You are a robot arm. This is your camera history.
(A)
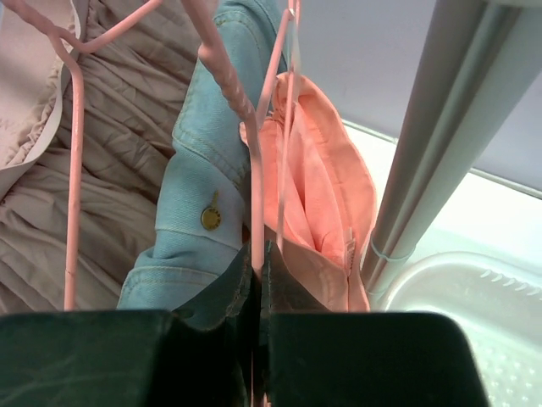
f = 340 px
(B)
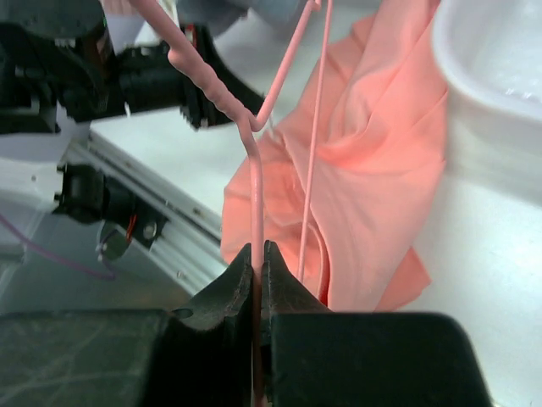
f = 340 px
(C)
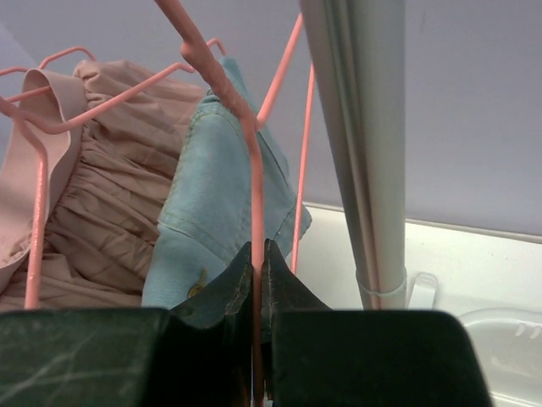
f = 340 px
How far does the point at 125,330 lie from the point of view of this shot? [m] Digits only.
0.03
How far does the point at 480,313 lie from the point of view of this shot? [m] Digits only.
0.33
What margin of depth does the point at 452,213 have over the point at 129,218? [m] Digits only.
0.24
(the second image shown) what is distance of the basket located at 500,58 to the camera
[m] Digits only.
0.39
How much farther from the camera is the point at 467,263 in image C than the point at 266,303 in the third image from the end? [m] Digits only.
0.42
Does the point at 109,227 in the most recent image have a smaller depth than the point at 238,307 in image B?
No
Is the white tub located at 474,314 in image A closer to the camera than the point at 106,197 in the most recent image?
No
